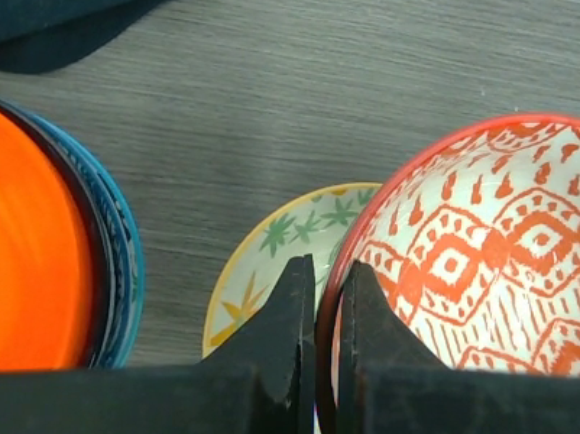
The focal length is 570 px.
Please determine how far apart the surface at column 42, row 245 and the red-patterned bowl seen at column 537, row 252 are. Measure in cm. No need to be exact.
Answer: 15 cm
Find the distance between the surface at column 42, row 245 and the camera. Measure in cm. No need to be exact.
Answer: 15 cm
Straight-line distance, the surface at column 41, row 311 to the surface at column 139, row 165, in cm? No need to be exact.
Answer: 13 cm
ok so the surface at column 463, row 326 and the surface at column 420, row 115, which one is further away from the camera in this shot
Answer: The surface at column 420, row 115
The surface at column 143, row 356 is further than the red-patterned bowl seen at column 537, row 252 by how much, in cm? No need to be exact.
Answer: 8 cm
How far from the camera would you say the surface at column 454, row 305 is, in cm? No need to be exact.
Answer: 18 cm
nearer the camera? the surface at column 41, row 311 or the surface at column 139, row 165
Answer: The surface at column 41, row 311
